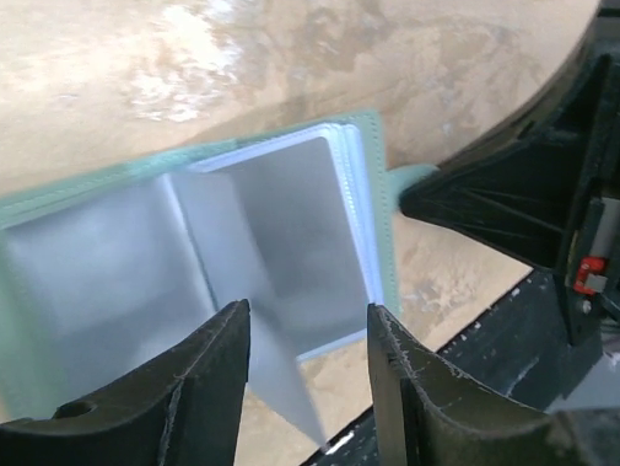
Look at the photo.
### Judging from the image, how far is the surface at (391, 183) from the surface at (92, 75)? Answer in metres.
0.139

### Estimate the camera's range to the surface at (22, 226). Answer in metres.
0.151

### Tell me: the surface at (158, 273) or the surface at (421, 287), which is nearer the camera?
surface at (158, 273)

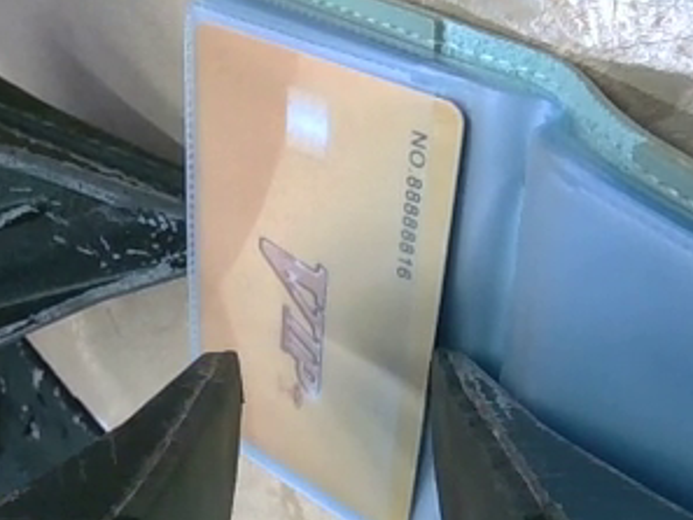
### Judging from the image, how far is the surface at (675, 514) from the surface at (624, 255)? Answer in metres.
0.033

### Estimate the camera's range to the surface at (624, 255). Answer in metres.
0.108

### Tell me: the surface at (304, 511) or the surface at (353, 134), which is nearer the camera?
surface at (353, 134)

